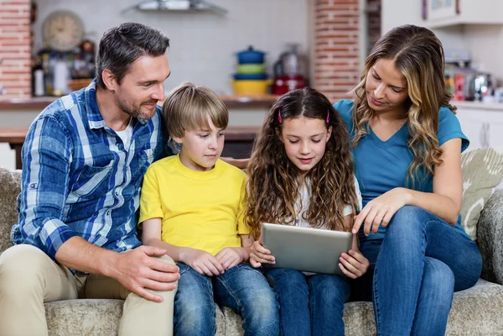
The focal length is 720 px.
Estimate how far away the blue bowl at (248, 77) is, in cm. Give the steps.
Edge pixels: (232, 76), (267, 76)
Real size ≈ 36.2 cm
Apparent size = 267 - 232 = 35 px
Distance from the camera = focal length · real size / apparent size = 720 · 36.2 / 35 = 744.7 cm
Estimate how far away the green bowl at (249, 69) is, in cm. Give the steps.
Edge pixels: (235, 69), (265, 68)
Real size ≈ 31.2 cm
Apparent size = √((265 - 235)² + (69 - 68)²) = 30 px
Distance from the camera = focal length · real size / apparent size = 720 · 31.2 / 30 = 748.8 cm
